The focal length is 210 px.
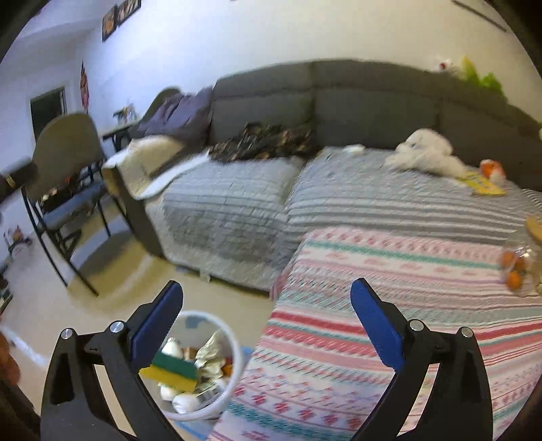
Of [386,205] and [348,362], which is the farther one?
[386,205]

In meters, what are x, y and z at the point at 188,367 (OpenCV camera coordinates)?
(-0.116, 0.213, 0.244)

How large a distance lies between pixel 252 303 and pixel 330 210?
417 millimetres

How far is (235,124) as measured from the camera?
91.2cm

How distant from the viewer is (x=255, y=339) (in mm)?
560

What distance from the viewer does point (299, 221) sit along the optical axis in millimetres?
461

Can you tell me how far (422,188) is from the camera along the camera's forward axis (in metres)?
0.406

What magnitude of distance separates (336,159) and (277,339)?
60.4cm

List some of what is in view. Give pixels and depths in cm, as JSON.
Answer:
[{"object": "yellow-and-green sponge", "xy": [172, 369], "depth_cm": 22.9}, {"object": "grey sofa", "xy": [372, 112], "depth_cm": 69.8}, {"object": "white trash bin", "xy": [234, 343], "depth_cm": 25.2}, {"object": "white plush toy", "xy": [423, 149], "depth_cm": 46.1}, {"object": "patterned cloth", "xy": [406, 305], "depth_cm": 24.5}]

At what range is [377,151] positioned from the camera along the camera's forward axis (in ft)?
2.317

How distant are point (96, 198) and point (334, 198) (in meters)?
0.995

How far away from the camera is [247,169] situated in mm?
621

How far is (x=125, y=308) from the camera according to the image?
67.9 cm

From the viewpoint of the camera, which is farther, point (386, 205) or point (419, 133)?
point (419, 133)

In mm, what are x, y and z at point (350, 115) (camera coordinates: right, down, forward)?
(353, -459, 742)

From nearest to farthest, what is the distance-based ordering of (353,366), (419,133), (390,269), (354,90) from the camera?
(353,366), (390,269), (419,133), (354,90)

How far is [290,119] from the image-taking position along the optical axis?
32.77 inches

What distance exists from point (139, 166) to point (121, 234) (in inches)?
30.22
